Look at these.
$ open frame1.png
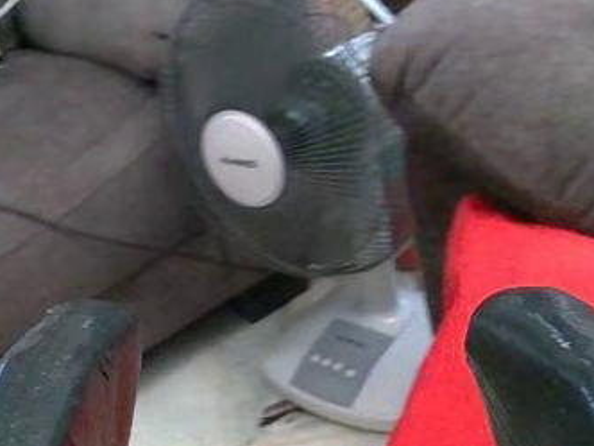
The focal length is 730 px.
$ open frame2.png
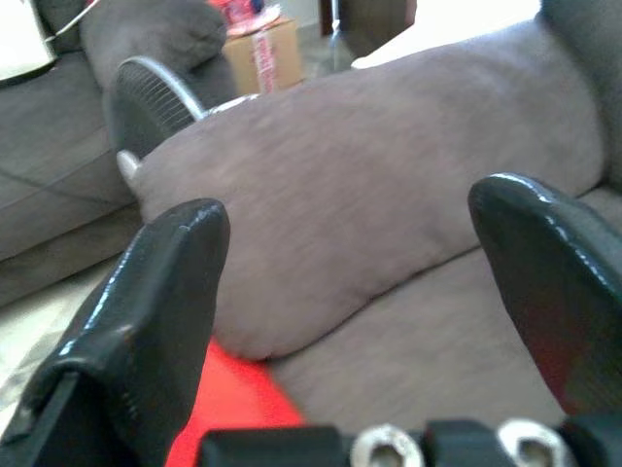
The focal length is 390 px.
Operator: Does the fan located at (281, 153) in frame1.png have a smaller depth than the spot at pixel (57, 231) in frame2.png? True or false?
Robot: true
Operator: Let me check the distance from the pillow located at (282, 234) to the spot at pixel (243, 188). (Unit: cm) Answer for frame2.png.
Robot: 5.7
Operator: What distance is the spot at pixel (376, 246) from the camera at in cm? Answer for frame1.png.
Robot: 77.0
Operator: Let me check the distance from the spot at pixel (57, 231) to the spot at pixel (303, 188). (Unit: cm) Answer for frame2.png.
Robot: 72.6
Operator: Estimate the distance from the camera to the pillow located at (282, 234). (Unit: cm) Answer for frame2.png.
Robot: 36.3
